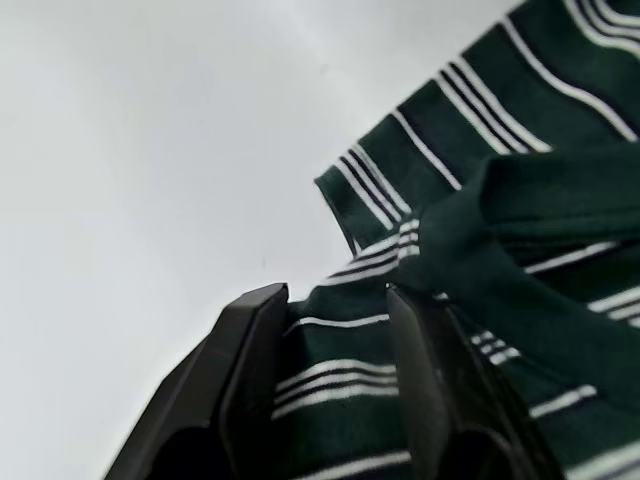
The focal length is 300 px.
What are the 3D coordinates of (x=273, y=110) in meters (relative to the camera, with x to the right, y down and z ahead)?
(-0.023, -0.066, 0.134)

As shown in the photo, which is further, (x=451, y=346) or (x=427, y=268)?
(x=427, y=268)

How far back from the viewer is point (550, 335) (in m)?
0.08

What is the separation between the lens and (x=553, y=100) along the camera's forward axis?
104mm

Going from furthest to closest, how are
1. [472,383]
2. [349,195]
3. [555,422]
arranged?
[349,195] → [555,422] → [472,383]

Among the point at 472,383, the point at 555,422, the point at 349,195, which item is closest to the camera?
the point at 472,383

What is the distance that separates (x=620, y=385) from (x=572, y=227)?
0.147 feet

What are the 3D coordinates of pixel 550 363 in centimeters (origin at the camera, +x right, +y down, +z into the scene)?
(6.3, 2.9, 8.5)

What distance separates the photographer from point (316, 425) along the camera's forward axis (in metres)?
0.08

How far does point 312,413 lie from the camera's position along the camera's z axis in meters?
0.08

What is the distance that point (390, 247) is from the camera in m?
0.10

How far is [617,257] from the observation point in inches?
3.44

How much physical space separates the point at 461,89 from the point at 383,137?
0.03 metres

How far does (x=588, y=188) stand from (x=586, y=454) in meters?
0.07

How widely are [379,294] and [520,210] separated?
0.167ft

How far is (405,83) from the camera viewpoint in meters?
0.12

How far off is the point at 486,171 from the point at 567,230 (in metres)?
0.03

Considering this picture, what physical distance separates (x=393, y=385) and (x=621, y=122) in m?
0.12

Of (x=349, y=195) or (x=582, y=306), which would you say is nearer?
(x=582, y=306)

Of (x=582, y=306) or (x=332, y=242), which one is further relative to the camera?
(x=332, y=242)

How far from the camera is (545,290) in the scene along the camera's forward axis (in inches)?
3.32

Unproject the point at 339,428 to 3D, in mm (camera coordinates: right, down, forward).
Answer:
(3, 44, 80)

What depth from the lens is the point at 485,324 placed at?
0.09 meters
